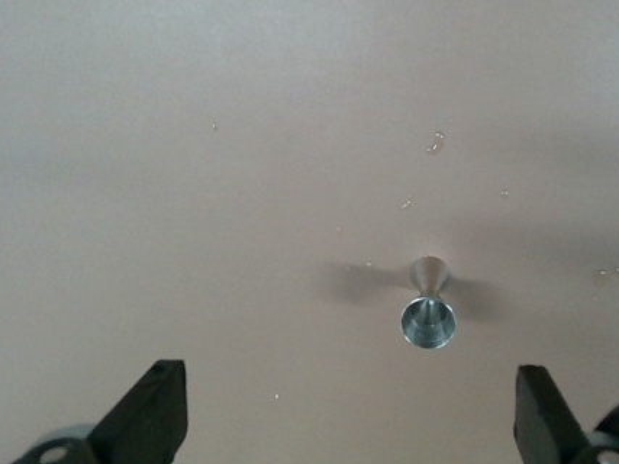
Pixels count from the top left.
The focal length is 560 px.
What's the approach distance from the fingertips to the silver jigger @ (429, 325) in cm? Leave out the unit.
31.9
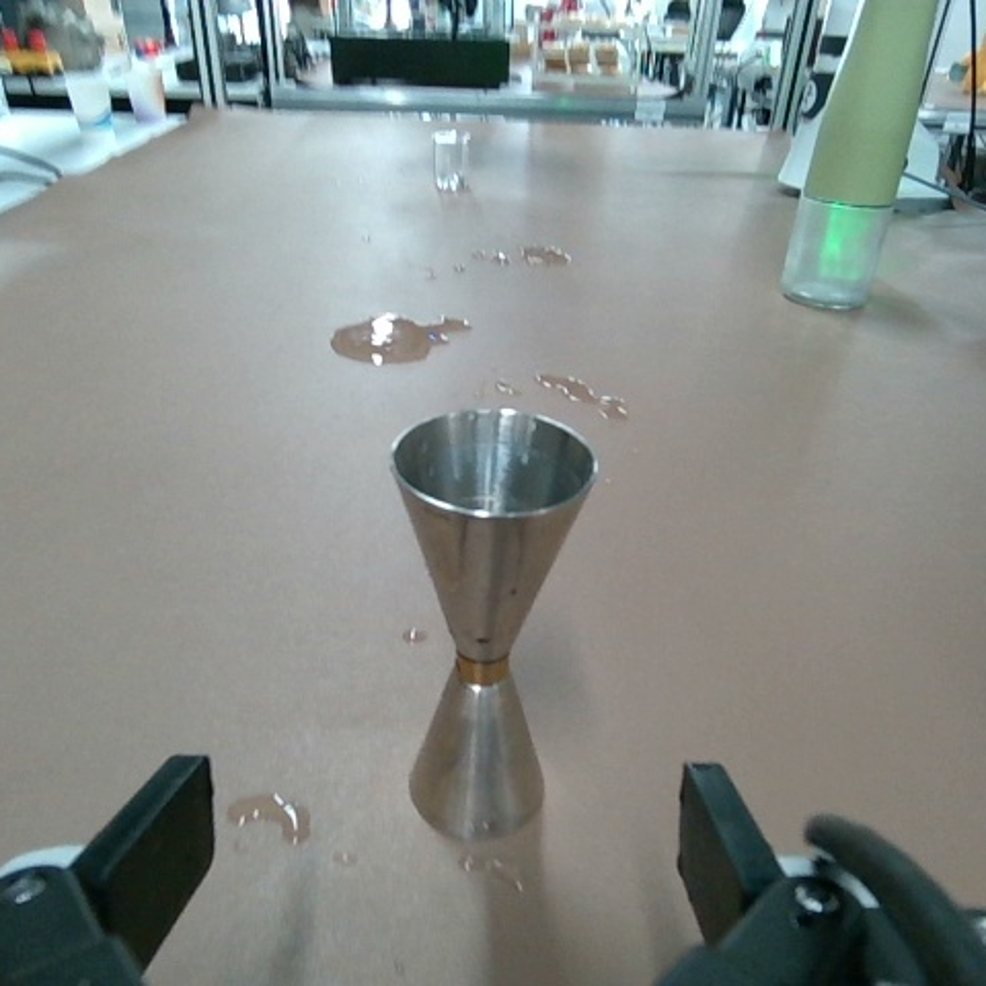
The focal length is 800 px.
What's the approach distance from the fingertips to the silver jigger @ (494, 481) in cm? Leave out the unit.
4.6
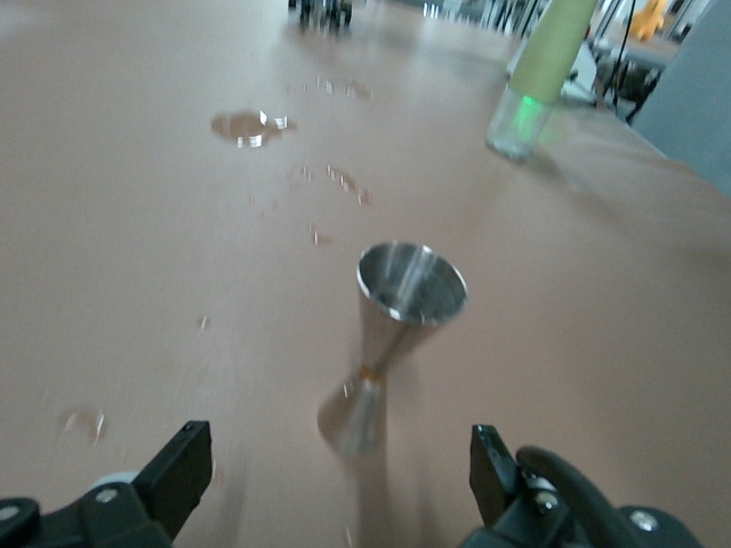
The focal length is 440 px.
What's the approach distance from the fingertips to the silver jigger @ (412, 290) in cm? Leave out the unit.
3.8
